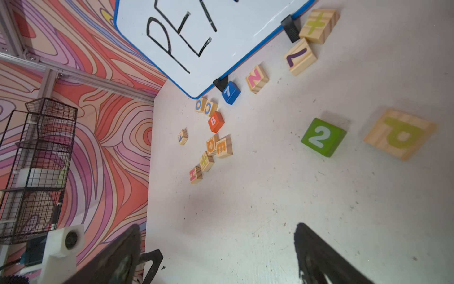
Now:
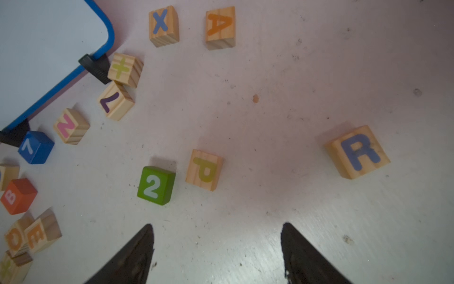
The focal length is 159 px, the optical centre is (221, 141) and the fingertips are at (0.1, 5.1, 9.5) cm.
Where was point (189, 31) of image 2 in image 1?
out of view
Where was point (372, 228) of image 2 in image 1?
out of view
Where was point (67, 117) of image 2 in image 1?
[257, 71]
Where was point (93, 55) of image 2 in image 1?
[293, 14]
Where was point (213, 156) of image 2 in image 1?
[419, 120]
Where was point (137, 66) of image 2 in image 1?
[334, 20]
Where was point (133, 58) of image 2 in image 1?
[333, 11]
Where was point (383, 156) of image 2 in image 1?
out of view
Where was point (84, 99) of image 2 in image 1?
[269, 58]
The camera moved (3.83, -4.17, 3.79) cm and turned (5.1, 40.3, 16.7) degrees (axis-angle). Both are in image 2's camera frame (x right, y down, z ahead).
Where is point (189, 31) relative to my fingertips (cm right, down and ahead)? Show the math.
Match in image 1: out of view, so can't triangulate
Depth ~ 18.5 cm
Right of the camera ~ -3.7 cm
Down from the camera ~ -12.0 cm
From the fingertips = (right, down, depth) - fingertips = (-3.7, -12.0, 18.5) - (0.1, 5.1, 9.5) = (-3.8, -17.1, 9.0) cm
Between the fingers? no
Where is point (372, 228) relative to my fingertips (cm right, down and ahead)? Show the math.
Match in image 1: out of view, so can't triangulate
Depth ~ 13.2 cm
Right of the camera ~ 12.6 cm
Down from the camera ~ 6.7 cm
From the fingertips = (right, down, depth) - fingertips = (12.6, 6.7, 13.2) - (0.1, 5.1, 9.5) = (12.5, 1.6, 3.7) cm
Between the fingers? no
